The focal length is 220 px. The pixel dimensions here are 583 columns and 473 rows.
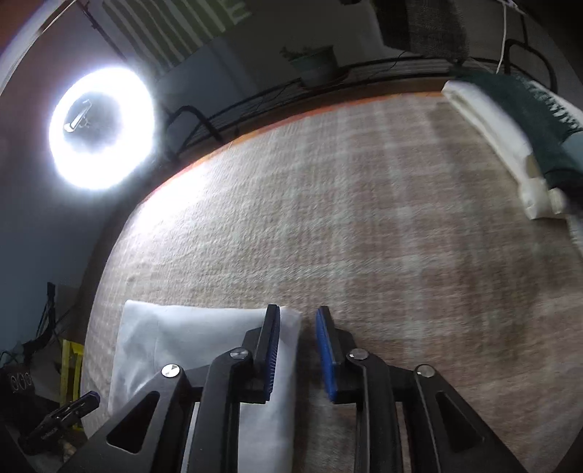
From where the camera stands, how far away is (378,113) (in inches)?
8.37

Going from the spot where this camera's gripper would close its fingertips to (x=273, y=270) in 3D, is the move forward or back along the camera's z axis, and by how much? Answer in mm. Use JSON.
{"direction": "forward", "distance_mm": 37}

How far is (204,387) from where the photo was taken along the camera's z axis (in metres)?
0.059

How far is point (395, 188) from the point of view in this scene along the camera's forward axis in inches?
6.05

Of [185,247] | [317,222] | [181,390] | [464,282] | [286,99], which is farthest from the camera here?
[286,99]

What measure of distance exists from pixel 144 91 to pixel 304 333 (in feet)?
1.663

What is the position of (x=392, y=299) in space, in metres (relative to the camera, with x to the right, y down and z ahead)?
(0.057, 0.027, 0.119)

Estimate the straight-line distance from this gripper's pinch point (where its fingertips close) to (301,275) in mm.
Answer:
32

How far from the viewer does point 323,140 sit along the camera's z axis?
0.224 metres

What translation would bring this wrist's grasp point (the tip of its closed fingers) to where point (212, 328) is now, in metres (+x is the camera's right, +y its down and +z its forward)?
(-0.059, 0.018, 0.020)

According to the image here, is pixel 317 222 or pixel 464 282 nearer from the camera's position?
pixel 464 282

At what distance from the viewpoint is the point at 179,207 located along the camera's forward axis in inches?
11.94

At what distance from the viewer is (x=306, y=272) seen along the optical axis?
15.3 cm

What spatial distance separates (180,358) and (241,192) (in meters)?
0.178

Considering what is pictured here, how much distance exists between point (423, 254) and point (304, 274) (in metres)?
0.080

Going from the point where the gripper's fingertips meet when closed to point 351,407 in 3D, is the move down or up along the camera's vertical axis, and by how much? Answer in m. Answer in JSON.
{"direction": "down", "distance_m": 0.047}

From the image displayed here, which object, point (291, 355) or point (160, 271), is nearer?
point (291, 355)

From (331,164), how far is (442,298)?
0.496 ft

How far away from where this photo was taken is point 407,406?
6.0 centimetres

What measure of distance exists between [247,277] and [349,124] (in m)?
0.198

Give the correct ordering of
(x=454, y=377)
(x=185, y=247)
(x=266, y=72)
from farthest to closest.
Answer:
(x=266, y=72) → (x=185, y=247) → (x=454, y=377)

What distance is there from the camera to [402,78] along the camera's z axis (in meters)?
0.425

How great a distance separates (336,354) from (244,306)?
0.097 m

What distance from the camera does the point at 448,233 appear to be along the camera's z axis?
11.9 cm

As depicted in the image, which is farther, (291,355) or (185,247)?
(185,247)

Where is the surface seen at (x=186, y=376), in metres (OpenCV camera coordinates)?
(-0.041, 0.047, 0.069)

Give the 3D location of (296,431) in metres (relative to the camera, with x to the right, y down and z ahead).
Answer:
(0.002, 0.105, 0.101)
